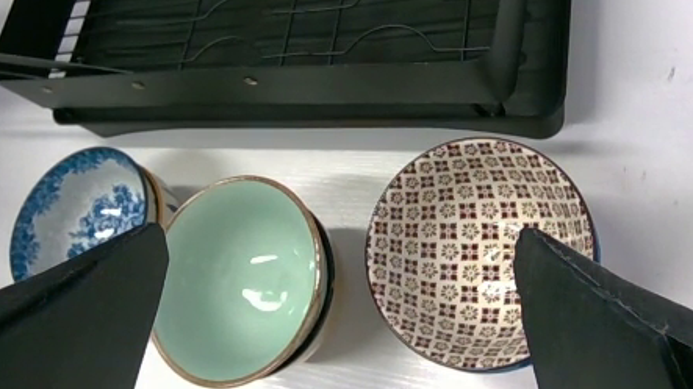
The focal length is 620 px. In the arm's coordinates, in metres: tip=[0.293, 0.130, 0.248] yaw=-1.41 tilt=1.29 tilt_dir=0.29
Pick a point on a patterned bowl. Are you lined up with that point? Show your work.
Patterned bowl: at (481, 249)
Going straight down, the gripper lands at: (529, 342)
Error right in the picture ≈ -0.018 m
Error up in the picture ≈ 0.051 m
Picture right, in the arm's axes = (cos(yaw), sin(yaw)) = (cos(-1.41), sin(-1.41)) = (0.160, -0.987)
Picture up, in the arm's axes = (-sin(yaw), cos(yaw)) = (0.987, 0.160)
Move = error right × picture right + error up × picture up = -0.018 × (0.160, -0.987) + 0.051 × (0.987, 0.160) = (0.047, 0.026) m
Target = tip + move = (0.293, 0.130) + (0.047, 0.026) = (0.340, 0.156) m
Distance to move = √(0.047² + 0.026²) = 0.054 m
Lined up (within 0.02 m)? 0.054 ≥ 0.02, so no
